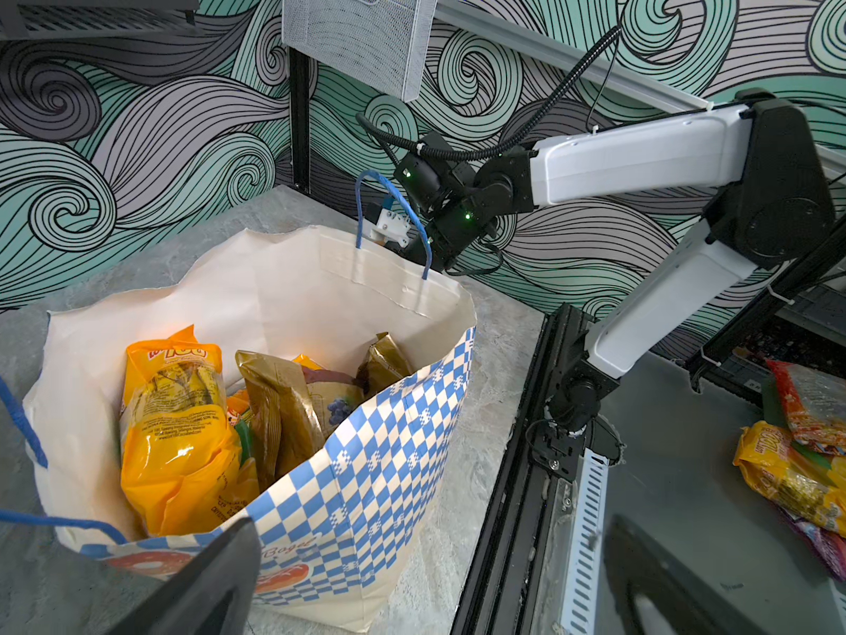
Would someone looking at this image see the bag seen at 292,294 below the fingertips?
No.

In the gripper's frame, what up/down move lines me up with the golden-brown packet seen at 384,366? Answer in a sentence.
Go 0.132m down.

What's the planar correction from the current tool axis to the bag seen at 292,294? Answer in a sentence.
It's 0.149m left and 0.059m down in the gripper's frame.

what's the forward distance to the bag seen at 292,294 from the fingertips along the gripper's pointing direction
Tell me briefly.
0.308m along the approach axis.

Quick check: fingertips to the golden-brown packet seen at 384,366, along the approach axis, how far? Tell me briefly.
Approx. 0.283m.

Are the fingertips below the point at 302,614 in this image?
No.

